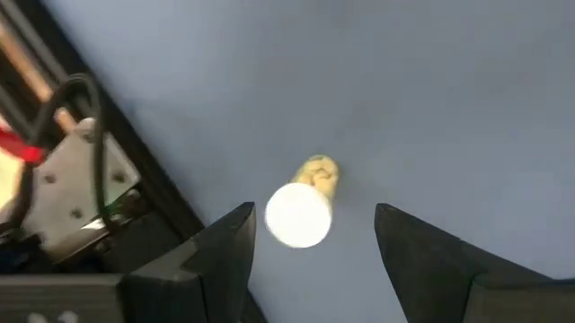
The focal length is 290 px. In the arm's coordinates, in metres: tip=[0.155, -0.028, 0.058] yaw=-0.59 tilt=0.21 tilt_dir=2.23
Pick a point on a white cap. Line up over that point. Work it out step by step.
White cap: at (298, 207)
Spot straight below the gripper: (318, 209)
Gap right in the picture ≈ -0.008 m
Gap up in the picture ≈ 0.001 m
Picture right, in the arm's axes = (cos(yaw), sin(yaw)) = (cos(-0.59), sin(-0.59)) = (0.831, -0.556)
Picture up, in the arm's axes = (-sin(yaw), cos(yaw)) = (0.556, 0.831)
Move = gap right * picture right + gap up * picture up = -0.008 * (0.831, -0.556) + 0.001 * (0.556, 0.831) = (-0.006, 0.005) m
Goal = tip + move = (0.155, -0.028) + (-0.006, 0.005) = (0.149, -0.023) m
Distance to move = sqrt((-0.006)^2 + 0.005^2) = 0.008 m
Lined up already (within 0.02 m)? 0.008 < 0.02, so yes
